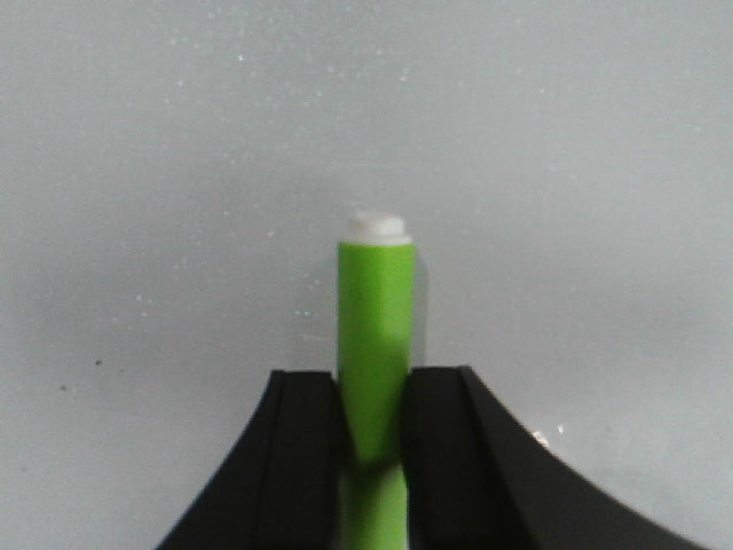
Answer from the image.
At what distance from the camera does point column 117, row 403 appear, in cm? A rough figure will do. The camera is 13 cm from point column 117, row 403.
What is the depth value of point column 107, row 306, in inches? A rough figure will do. Depth: 5 in.
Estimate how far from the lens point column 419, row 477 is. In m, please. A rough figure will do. 0.09 m from the camera.
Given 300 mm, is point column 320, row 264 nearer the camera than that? yes
